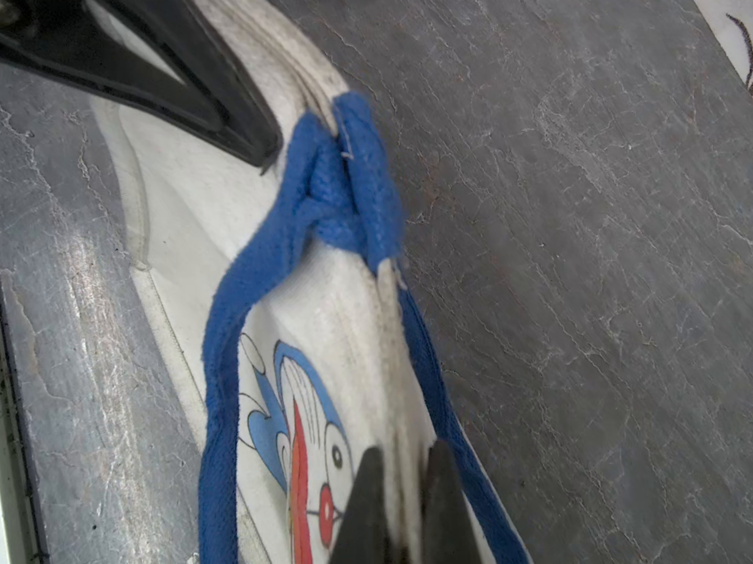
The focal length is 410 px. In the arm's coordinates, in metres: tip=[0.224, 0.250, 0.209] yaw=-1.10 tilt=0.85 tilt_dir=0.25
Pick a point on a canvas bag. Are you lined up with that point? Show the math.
Canvas bag: at (286, 272)
Where the gripper would land if lowered straight down: (402, 476)
Gap right in the image ~ -0.030 m
Gap up in the image ~ 0.042 m
Image right, in the arm's axes = (cos(yaw), sin(yaw)) = (cos(-1.10), sin(-1.10)) = (0.454, -0.891)
Image up, in the arm's axes = (-sin(yaw), cos(yaw)) = (0.891, 0.454)
Move = gap right * image right + gap up * image up = -0.030 * (0.454, -0.891) + 0.042 * (0.891, 0.454) = (0.024, 0.046) m
Goal = tip + move = (0.224, 0.250) + (0.024, 0.046) = (0.248, 0.296) m
Length of the move = sqrt(0.024**2 + 0.046**2) = 0.052 m
Lined up (within 0.02 m)? 0.052 >= 0.02, so no
